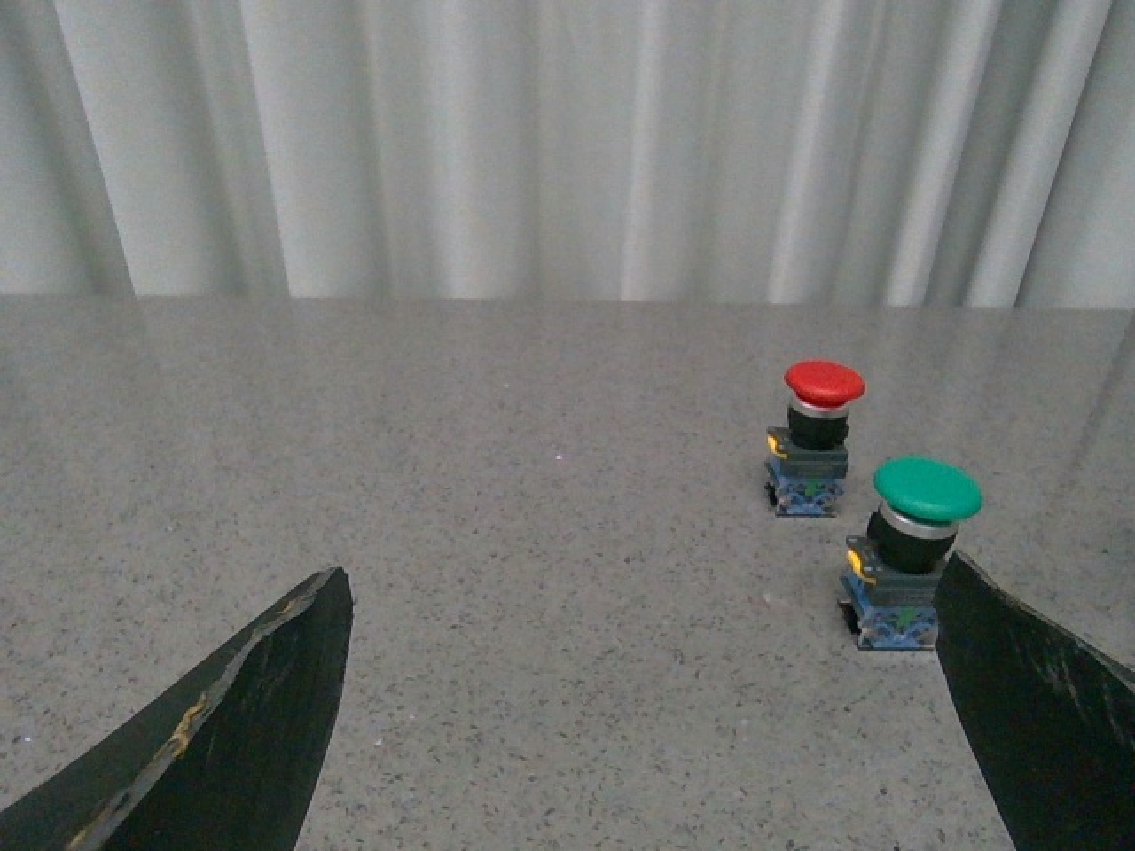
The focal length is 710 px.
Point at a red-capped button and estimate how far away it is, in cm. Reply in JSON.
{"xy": [821, 382], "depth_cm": 34.3}
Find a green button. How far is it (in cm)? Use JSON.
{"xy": [924, 488], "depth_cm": 26.6}
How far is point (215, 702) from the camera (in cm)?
7.0
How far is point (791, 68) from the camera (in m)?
0.583
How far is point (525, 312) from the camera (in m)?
0.653
